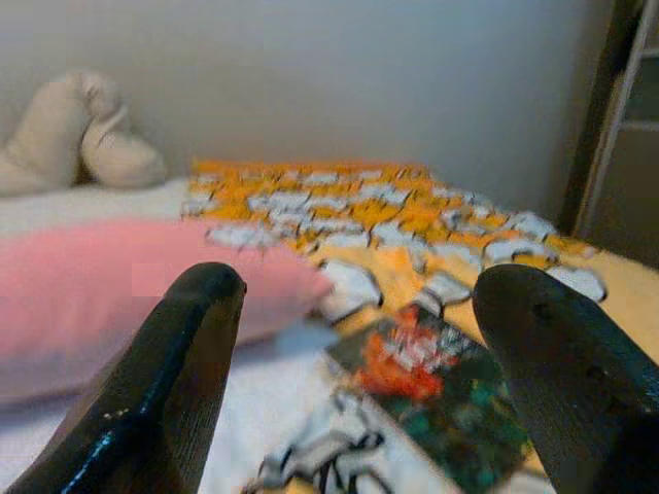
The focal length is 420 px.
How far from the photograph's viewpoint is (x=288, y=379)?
0.439 m

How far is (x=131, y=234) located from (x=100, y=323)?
0.111 m

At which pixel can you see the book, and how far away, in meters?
(432,402), 0.385 meters

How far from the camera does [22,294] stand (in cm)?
36.3

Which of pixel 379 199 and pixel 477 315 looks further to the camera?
pixel 379 199

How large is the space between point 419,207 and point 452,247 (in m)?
0.238

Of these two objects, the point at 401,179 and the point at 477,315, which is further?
the point at 401,179

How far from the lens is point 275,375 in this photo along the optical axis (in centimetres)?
44.4

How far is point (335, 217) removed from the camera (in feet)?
3.042

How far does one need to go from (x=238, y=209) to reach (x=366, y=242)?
32.7 cm

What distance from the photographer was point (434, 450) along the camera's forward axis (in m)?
0.343

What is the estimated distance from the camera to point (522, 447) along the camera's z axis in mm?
339

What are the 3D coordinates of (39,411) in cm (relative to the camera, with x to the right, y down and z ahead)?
(-26.5, 15.1, 38.1)

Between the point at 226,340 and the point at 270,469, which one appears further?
the point at 270,469

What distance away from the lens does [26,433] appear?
360mm

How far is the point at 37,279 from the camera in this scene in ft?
1.233

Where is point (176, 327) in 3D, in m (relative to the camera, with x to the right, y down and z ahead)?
(-0.025, 0.014, 0.069)

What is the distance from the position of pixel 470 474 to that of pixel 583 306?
12.05 inches
